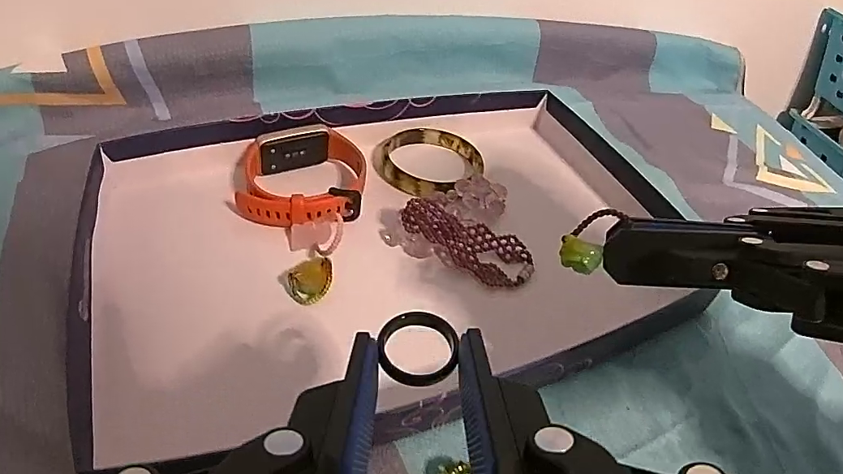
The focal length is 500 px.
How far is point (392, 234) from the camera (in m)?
0.253
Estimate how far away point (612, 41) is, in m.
0.464
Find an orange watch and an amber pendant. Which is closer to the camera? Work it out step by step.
Orange watch: pixel (281, 151), depth ~ 26.8 cm
Amber pendant: pixel (309, 279), depth ~ 21.2 cm
Comparison: 21.2 < 26.8
Closer to the camera: amber pendant
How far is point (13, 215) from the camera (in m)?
0.220
